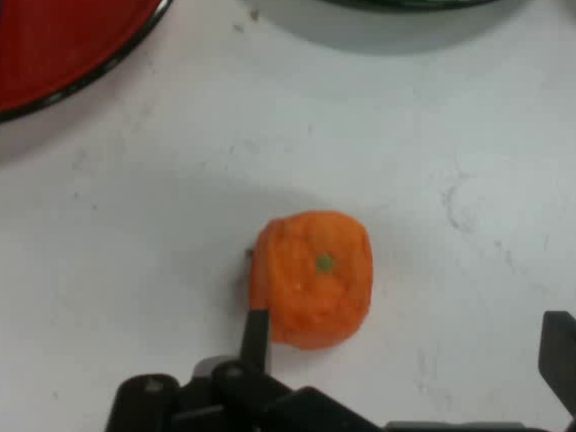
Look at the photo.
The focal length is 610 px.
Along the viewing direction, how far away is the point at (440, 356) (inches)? 11 inches
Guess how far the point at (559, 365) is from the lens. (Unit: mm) 157 millimeters
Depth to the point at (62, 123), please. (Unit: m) 0.31 meters
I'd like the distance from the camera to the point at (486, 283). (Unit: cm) 30 centimeters
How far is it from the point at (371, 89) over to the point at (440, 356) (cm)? 14 centimeters
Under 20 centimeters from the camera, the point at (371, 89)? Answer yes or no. no
